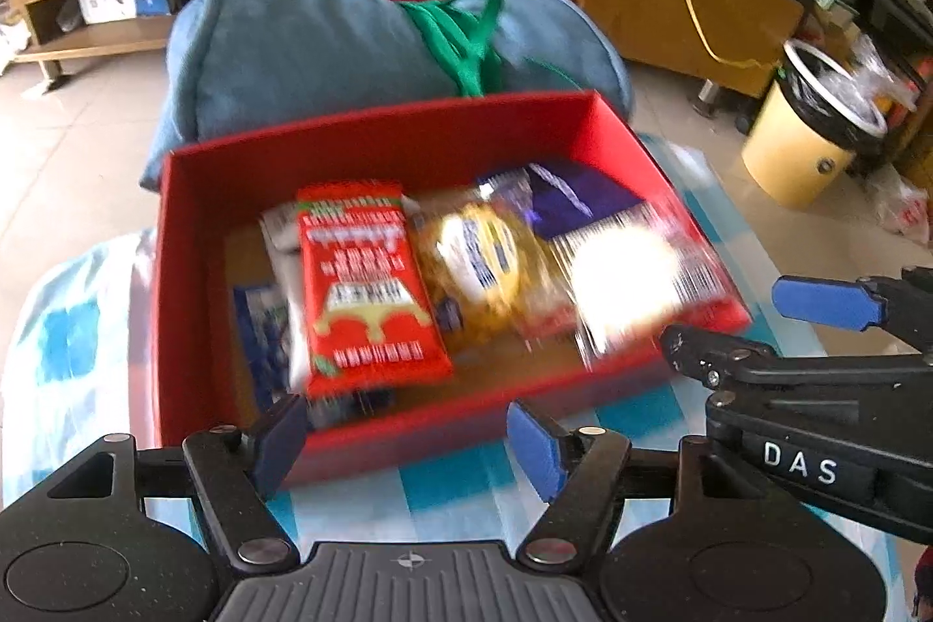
Suppose wrapping paper unrolled sideways across the frame reached the blue packet at (265, 337) first and the golden pastry second. Which edge, right or left, did it start at?

Left

Sliding the golden pastry toward the blue packet at (265, 337)? Push it right or left, as the camera sees it?

Left

